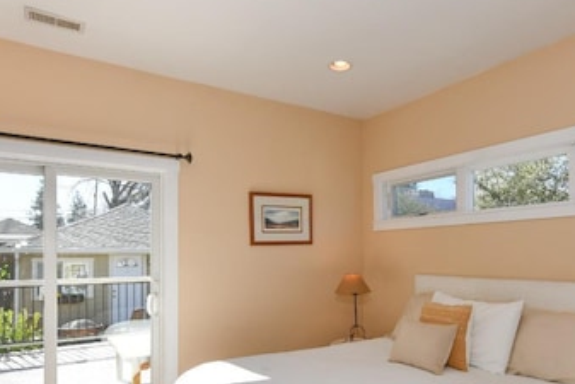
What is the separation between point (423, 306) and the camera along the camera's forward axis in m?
3.13

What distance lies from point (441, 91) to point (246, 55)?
1.68m

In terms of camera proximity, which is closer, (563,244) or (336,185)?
(563,244)

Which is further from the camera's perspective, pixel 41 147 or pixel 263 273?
pixel 263 273

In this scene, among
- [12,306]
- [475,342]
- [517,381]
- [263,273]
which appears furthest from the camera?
[263,273]

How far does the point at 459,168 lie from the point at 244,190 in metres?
1.83

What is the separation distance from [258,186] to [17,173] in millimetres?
1786

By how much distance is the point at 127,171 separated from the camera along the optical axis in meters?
3.74

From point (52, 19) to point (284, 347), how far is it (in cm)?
299

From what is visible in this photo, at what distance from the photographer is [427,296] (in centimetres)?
344

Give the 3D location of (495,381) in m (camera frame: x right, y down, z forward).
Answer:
(1.15, 1.04, 2.32)

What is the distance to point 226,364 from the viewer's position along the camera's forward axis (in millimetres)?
2772

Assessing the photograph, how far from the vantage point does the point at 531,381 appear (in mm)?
2297

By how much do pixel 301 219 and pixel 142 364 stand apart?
1.86m

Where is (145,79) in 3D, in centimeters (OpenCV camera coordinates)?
(-106, -83, 382)

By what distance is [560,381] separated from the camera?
7.31ft

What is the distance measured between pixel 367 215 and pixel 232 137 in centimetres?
157

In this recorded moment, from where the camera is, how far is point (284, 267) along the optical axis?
4.23 metres

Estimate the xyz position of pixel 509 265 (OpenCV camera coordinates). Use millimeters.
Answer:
(1634, 541, 3209)

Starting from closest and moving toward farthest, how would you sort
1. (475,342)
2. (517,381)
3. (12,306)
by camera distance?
(517,381) → (475,342) → (12,306)

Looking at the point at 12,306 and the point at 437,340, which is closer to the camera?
the point at 437,340

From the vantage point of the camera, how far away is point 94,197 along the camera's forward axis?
364cm

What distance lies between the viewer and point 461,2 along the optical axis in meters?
2.71
